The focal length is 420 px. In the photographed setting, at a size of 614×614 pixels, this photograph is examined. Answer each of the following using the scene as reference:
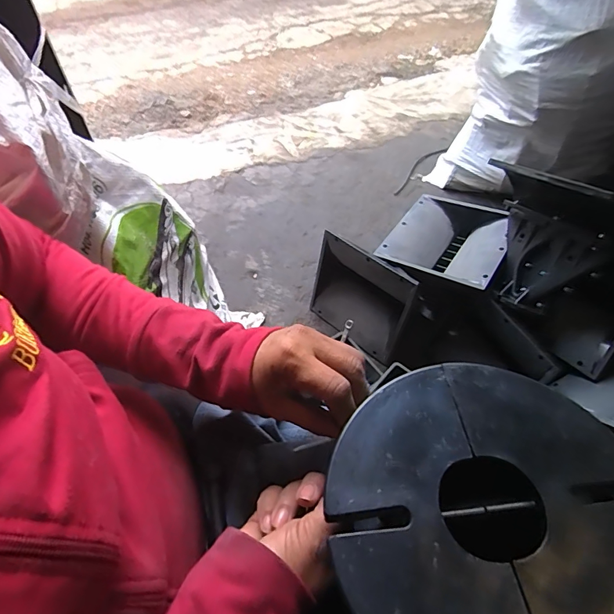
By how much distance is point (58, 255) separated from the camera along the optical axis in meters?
0.367

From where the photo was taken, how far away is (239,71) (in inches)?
89.07

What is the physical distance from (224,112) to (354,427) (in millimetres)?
2001

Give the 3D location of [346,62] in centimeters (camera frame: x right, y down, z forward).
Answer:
(22.1, -137.8, 234.7)

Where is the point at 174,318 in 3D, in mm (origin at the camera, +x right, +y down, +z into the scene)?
(-112, 10, 351)

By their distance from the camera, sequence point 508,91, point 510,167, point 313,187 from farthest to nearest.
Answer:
point 313,187
point 508,91
point 510,167

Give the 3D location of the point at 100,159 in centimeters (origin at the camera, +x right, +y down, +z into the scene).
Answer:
(-25.7, -18.4, 52.0)

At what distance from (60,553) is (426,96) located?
6.839 ft

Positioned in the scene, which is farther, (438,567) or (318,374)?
(318,374)

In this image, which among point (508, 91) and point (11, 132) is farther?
point (508, 91)

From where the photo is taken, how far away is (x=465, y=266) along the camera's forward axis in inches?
32.94

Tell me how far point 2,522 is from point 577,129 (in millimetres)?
1402

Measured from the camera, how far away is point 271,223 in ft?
4.049

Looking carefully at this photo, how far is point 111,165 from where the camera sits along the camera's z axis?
531 millimetres

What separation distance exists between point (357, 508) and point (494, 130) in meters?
1.295

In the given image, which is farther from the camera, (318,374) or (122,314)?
(122,314)

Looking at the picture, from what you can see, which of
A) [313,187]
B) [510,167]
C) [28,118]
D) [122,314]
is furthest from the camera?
[313,187]

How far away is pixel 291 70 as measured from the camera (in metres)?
2.228

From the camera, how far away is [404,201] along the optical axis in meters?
1.304

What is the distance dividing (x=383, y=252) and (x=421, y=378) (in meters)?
0.720

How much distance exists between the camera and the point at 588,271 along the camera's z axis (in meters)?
0.694

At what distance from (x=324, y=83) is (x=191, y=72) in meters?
0.729

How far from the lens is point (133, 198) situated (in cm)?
55.9
